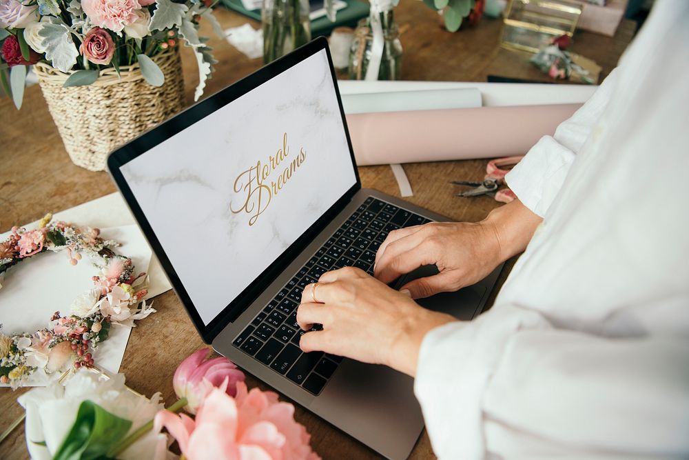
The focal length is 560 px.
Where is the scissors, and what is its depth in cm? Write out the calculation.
Location: (492, 181)
Endpoints: (457, 196), (523, 157)
Size in pixels = √((523 − 457)² + (196 − 157)²) = 77 px
True size ≈ 11.2 cm
Depth = focal length × true size / size in pixels = 560 × 11.2 / 77 = 81.5 cm
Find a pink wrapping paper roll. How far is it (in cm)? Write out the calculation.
Location: (452, 132)
Endpoints: (353, 141), (580, 105)
Size in pixels = √((580 − 353)² + (141 − 105)²) = 230 px
True size ≈ 34.4 cm
Depth = focal length × true size / size in pixels = 560 × 34.4 / 230 = 83.8 cm
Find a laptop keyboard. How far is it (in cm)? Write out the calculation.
Location: (282, 308)
Endpoints: (269, 366), (386, 203)
Size in pixels = √((386 − 269)² + (366 − 203)²) = 201 px
True size ≈ 22.5 cm
Depth = focal length × true size / size in pixels = 560 × 22.5 / 201 = 62.7 cm
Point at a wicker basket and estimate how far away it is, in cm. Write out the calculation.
Location: (109, 106)
Endpoints: (56, 124), (182, 84)
Size in pixels = √((182 − 56)² + (124 − 84)²) = 132 px
True size ≈ 18.2 cm
Depth = focal length × true size / size in pixels = 560 × 18.2 / 132 = 77.2 cm
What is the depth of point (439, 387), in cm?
46.8
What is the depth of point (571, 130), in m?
0.664
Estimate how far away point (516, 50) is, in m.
1.204
